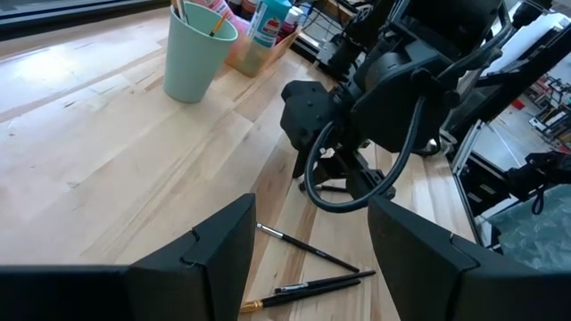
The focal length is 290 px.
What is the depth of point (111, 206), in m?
0.253
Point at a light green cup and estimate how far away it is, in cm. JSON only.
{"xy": [197, 50], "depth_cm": 33.4}
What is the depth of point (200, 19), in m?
0.377
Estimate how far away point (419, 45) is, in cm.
22.3
